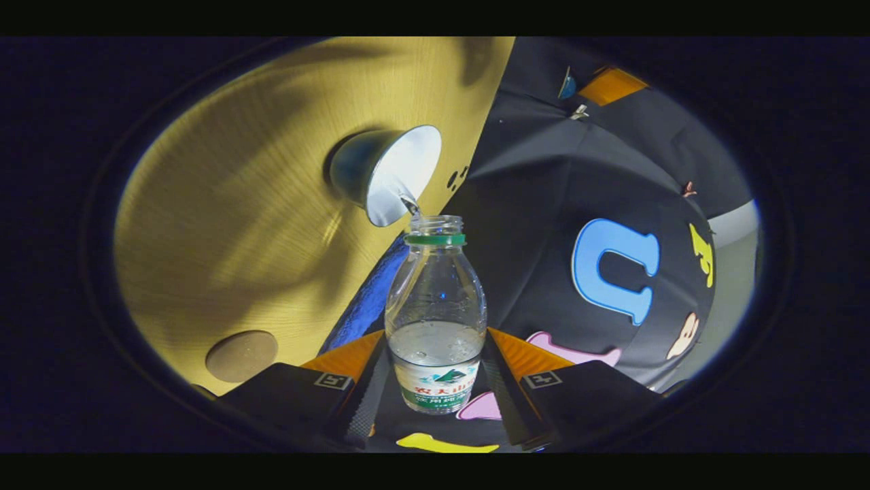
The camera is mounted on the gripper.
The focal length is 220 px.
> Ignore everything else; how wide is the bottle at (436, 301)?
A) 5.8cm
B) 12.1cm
A)
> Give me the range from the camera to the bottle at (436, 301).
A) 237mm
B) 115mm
B)
